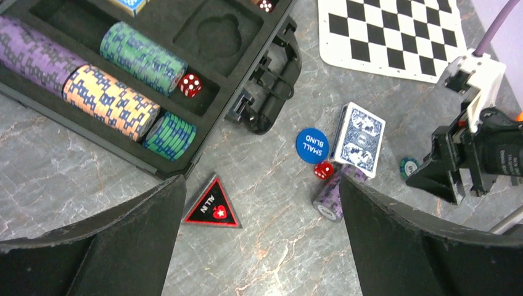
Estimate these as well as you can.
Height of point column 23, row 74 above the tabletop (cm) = 5.6
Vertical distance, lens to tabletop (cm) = 30.8
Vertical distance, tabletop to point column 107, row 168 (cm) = 0.0
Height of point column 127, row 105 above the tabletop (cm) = 6.9
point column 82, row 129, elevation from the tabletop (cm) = 4.9
